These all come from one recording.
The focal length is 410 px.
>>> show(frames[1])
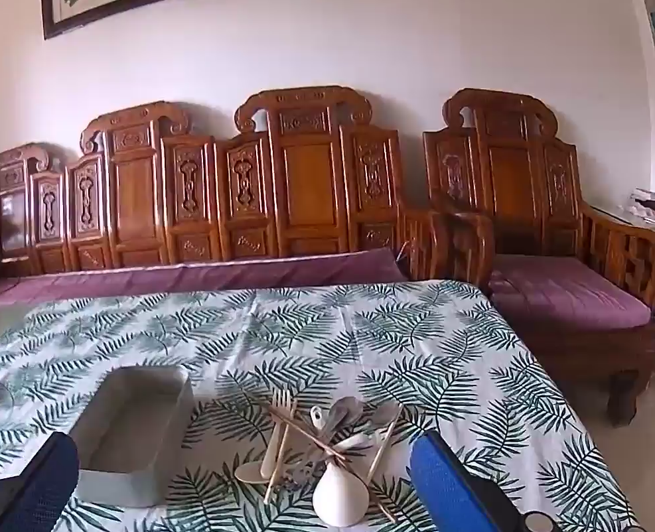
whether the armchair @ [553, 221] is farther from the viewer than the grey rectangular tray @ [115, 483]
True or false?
True
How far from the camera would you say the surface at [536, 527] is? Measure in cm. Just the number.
7
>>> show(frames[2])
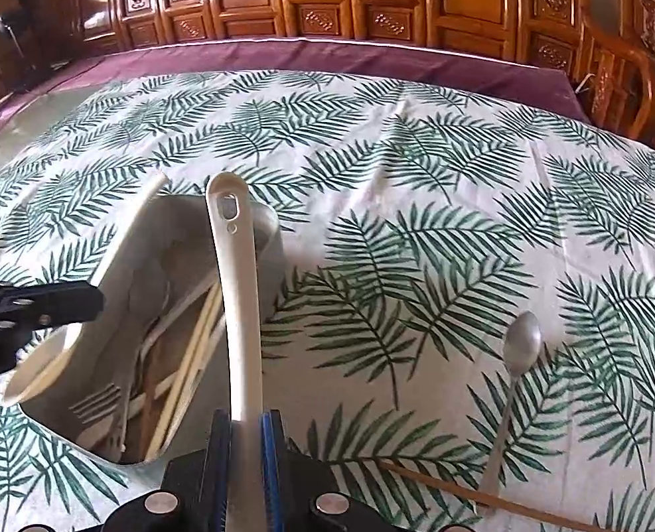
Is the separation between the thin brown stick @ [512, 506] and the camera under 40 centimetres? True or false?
True
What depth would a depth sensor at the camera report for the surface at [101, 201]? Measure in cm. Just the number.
42
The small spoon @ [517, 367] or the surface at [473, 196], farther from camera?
surface at [473, 196]
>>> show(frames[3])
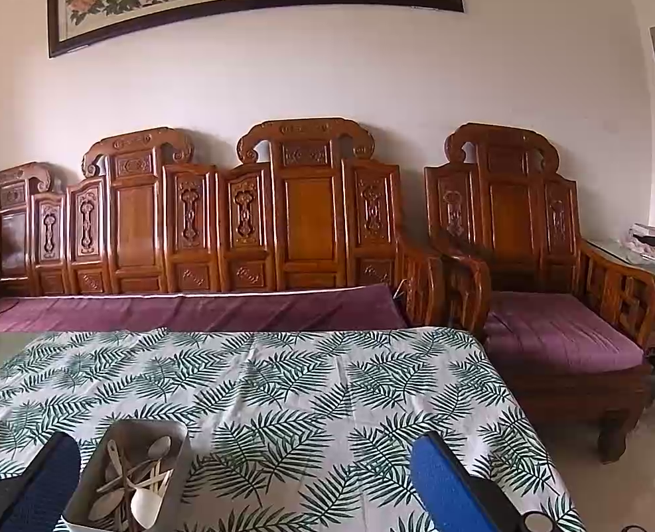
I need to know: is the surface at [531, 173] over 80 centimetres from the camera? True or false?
True
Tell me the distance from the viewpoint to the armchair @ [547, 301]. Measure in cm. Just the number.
139
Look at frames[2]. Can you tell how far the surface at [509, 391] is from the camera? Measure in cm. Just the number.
25
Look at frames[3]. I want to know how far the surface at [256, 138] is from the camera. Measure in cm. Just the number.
152
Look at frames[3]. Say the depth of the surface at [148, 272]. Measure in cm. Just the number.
155
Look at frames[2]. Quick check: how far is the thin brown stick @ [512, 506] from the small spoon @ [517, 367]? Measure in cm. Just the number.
10
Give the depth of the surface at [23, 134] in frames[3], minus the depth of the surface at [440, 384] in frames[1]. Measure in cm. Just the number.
95
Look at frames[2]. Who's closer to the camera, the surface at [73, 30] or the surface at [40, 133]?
surface at [40, 133]
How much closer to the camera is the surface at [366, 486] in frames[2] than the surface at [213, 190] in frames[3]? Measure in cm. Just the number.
133
